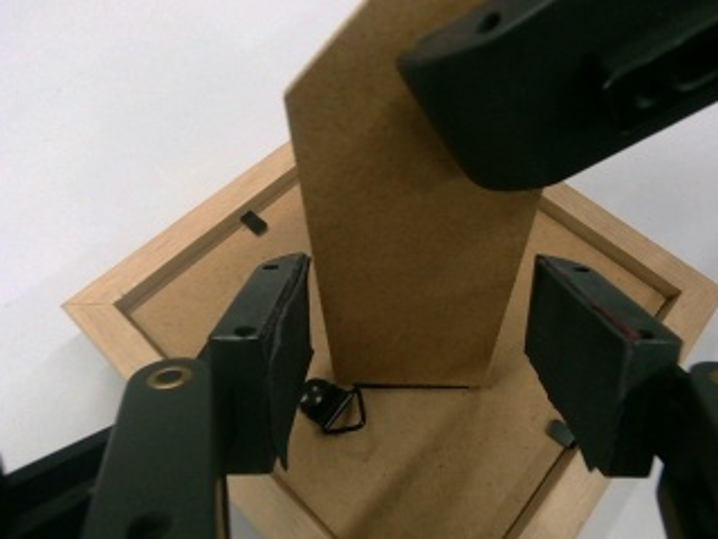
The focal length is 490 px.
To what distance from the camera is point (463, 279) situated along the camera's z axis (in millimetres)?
91

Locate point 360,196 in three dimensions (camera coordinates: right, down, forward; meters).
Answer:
(0.000, -0.012, 0.080)

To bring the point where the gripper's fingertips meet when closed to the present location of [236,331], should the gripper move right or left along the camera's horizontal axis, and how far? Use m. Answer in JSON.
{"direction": "left", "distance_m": 0.027}

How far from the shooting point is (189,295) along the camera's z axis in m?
0.125

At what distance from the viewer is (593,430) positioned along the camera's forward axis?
0.060 meters

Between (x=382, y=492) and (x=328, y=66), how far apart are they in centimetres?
8.5

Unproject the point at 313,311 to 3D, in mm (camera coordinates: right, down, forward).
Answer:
(-11, 11, 123)

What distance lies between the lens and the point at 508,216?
8.2 centimetres

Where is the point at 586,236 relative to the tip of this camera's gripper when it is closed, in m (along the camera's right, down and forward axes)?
(0.051, -0.016, 0.022)

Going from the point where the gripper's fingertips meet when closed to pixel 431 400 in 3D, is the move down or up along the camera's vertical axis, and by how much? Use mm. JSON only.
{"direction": "down", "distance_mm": 24}

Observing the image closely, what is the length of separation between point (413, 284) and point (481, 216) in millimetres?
19

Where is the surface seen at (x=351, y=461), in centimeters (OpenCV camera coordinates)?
(-0.2, 4.2, 10.7)

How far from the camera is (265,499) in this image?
0.099 m

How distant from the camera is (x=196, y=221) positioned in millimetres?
131

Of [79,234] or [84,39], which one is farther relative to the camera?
[84,39]

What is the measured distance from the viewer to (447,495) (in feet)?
0.342

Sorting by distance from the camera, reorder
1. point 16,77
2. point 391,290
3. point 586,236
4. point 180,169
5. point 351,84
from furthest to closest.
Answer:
1. point 16,77
2. point 180,169
3. point 586,236
4. point 391,290
5. point 351,84

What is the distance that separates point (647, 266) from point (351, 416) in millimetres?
87

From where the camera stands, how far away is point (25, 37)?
0.214 m

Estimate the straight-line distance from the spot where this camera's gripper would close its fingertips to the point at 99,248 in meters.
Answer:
0.111

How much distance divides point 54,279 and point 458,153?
0.472 ft

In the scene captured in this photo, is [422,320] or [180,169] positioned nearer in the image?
[422,320]

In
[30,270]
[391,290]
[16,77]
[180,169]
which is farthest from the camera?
[16,77]

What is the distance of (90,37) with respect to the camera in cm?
21.6

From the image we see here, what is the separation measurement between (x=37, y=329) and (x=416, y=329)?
118 millimetres

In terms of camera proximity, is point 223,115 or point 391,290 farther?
point 223,115

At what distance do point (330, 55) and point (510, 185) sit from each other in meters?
0.030
